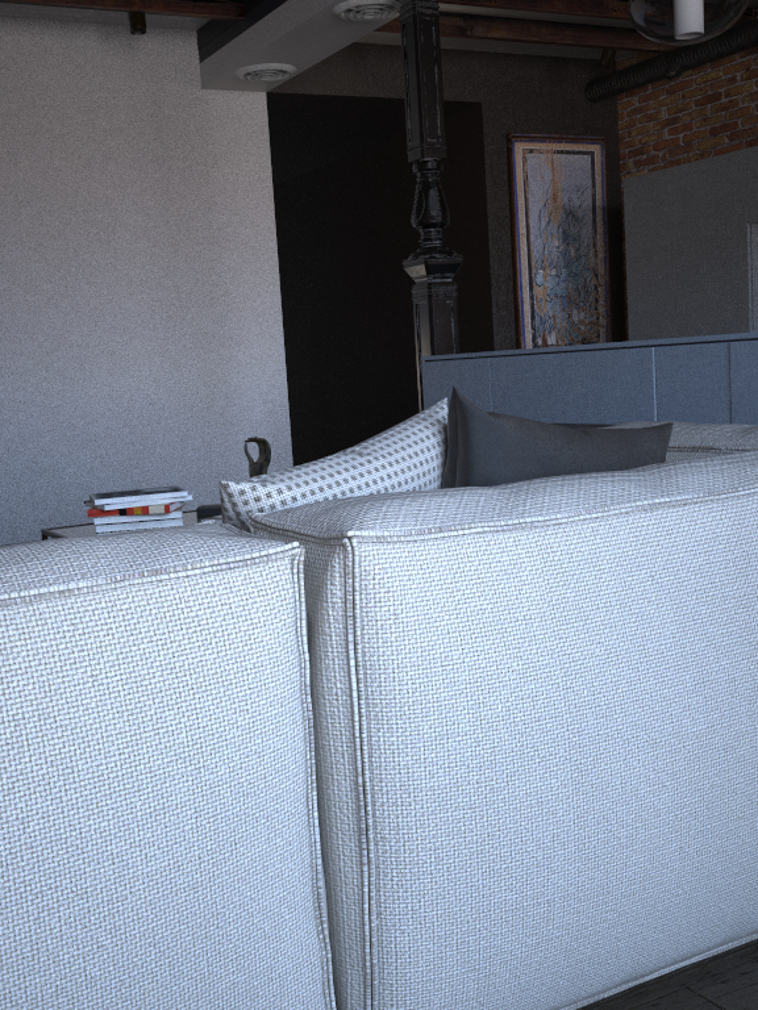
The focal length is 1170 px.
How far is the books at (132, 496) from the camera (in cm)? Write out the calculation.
Edge pixels: (84, 503), (189, 492)
Actual span ≈ 30.5 cm
Span in pixels = √((189 − 84)² + (503 − 492)²) = 106 px
Depth = focal length × actual span ÷ span in pixels = 1170 × 30.5 ÷ 106 = 336.7 cm
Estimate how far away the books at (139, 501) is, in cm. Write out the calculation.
Edge pixels: (85, 503), (192, 498)
Actual span ≈ 31.2 cm
Span in pixels = √((192 − 85)² + (503 − 498)²) = 107 px
Depth = focal length × actual span ÷ span in pixels = 1170 × 31.2 ÷ 107 = 341.2 cm
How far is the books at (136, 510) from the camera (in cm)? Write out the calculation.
Edge pixels: (87, 514), (183, 507)
Actual span ≈ 27.9 cm
Span in pixels = √((183 − 87)² + (514 − 507)²) = 96 px
Depth = focal length × actual span ÷ span in pixels = 1170 × 27.9 ÷ 96 = 340.0 cm
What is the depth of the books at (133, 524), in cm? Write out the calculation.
Edge pixels: (94, 527), (183, 520)
Actual span ≈ 26.0 cm
Span in pixels = √((183 − 94)² + (527 − 520)²) = 89 px
Depth = focal length × actual span ÷ span in pixels = 1170 × 26.0 ÷ 89 = 341.8 cm
